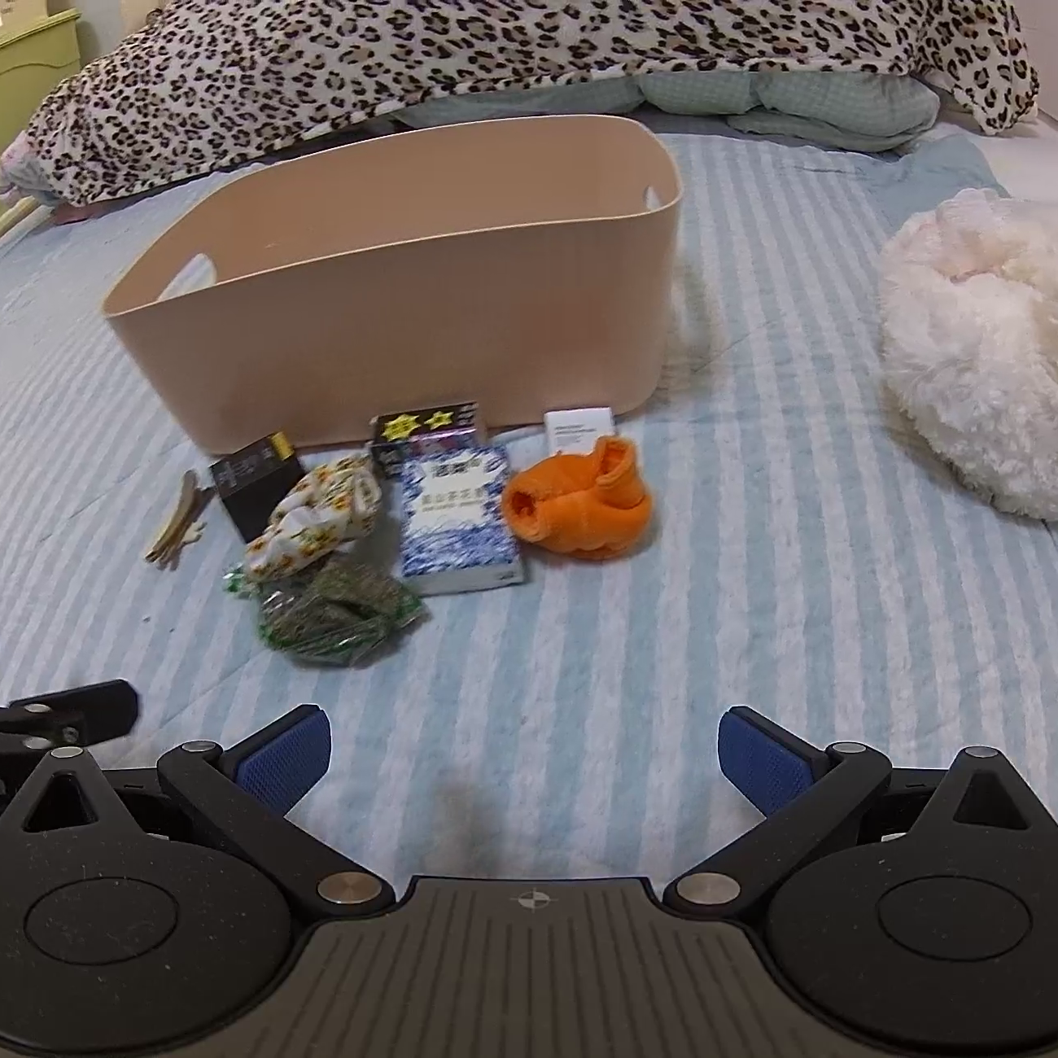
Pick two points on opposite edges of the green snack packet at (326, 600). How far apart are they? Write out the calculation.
Real span ≈ 4.0 cm
Opposite edges: (320, 562), (337, 665)
Span in the image = √((337 − 320)² + (665 − 562)²) = 104 px
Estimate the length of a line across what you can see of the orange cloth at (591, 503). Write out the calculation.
Real span ≈ 5.6 cm
Opposite edges: (513, 531), (646, 484)
Span in the image = √((646 − 513)² + (531 − 484)²) = 141 px
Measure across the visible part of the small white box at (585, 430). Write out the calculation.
Real span ≈ 3.2 cm
Opposite edges: (545, 434), (614, 428)
Span in the image = √((614 − 545)² + (434 − 428)²) = 69 px
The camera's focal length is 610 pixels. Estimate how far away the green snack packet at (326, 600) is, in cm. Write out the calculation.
Distance from the camera = focal length × real span ÷ span in the image = 610 × 4.0 ÷ 104 = 23.5 cm
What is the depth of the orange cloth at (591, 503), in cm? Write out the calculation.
Distance from the camera = focal length × real span ÷ span in the image = 610 × 5.6 ÷ 141 = 24.2 cm
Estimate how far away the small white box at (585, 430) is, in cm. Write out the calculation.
Distance from the camera = focal length × real span ÷ span in the image = 610 × 3.2 ÷ 69 = 28.3 cm
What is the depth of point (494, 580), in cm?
24.2
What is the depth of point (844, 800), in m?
0.073
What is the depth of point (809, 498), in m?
0.258
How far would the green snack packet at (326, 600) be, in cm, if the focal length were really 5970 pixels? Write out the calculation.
Distance from the camera = focal length × real span ÷ span in the image = 5970 × 4.0 ÷ 104 = 229.6 cm
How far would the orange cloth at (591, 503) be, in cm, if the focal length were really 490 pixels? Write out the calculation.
Distance from the camera = focal length × real span ÷ span in the image = 490 × 5.6 ÷ 141 = 19.5 cm
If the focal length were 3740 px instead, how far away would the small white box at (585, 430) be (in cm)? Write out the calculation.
Distance from the camera = focal length × real span ÷ span in the image = 3740 × 3.2 ÷ 69 = 173.4 cm
